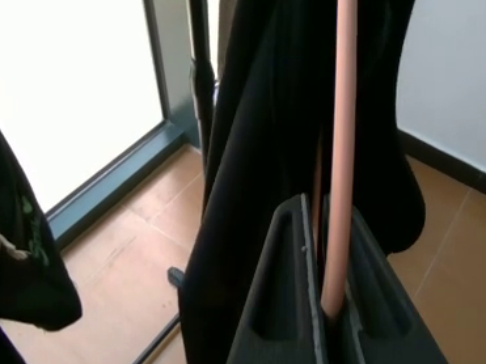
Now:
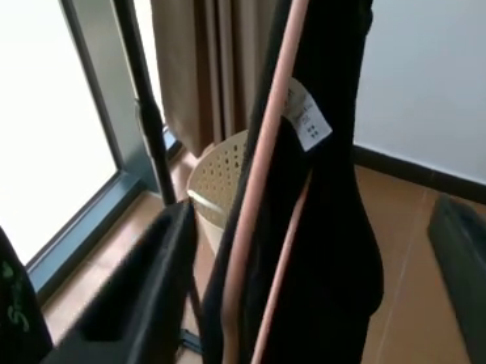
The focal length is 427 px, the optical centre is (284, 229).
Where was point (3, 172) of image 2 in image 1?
[54, 105]
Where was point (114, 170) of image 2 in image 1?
[160, 119]
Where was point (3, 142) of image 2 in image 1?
[58, 75]
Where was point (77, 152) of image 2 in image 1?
[127, 96]
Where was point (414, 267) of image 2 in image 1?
[442, 268]
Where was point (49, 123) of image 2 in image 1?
[104, 63]
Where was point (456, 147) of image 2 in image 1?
out of view
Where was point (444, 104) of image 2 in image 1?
out of view
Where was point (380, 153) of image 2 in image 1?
[426, 143]
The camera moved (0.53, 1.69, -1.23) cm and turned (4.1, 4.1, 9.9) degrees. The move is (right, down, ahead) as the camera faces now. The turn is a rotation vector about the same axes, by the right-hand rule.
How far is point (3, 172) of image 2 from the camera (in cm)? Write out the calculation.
In image 1: (54, 105)
Lens distortion: small
With the camera's turn undone = (54, 105) rotated by (-4.1, -4.1, -9.9) degrees = (1, 178)
Shift in y = 178 - 172 = 6 px, too small to triangulate
Depth ~ 118.3 cm
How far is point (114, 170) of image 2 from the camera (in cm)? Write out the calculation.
In image 1: (160, 119)
Lens distortion: small
With the camera's turn undone = (160, 119) rotated by (-4.1, -4.1, -9.9) degrees = (113, 174)
Shift in y = 174 - 170 = 4 px, too small to triangulate
Depth ~ 154.4 cm
